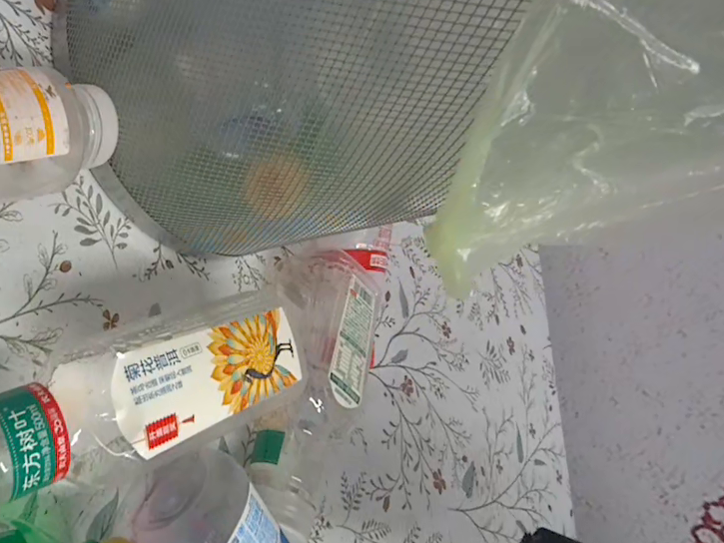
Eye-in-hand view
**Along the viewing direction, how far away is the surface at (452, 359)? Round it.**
66 centimetres

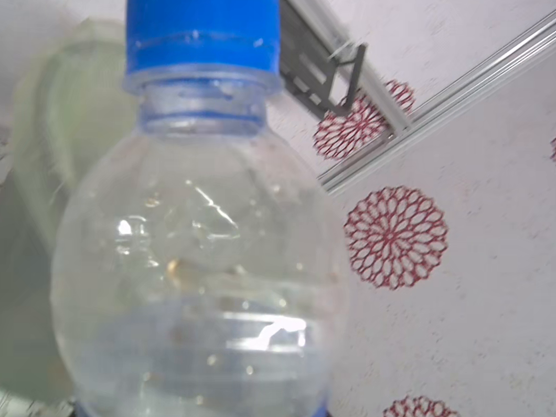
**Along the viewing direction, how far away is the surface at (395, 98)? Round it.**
75 centimetres

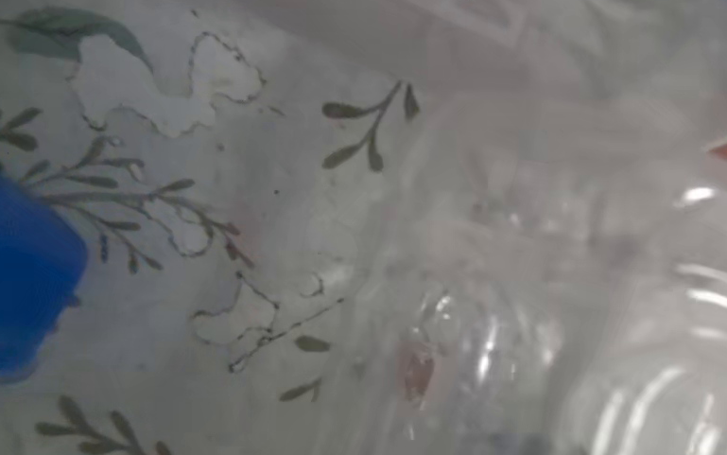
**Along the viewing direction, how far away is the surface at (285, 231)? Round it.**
12 centimetres

